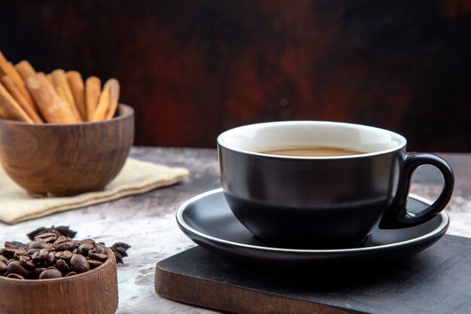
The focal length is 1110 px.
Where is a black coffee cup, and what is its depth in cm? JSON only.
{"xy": [321, 182], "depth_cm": 58.4}
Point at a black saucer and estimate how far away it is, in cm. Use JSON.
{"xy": [249, 249], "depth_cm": 57.0}
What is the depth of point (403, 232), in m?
0.643
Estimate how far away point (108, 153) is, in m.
0.820
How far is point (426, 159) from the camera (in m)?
0.616
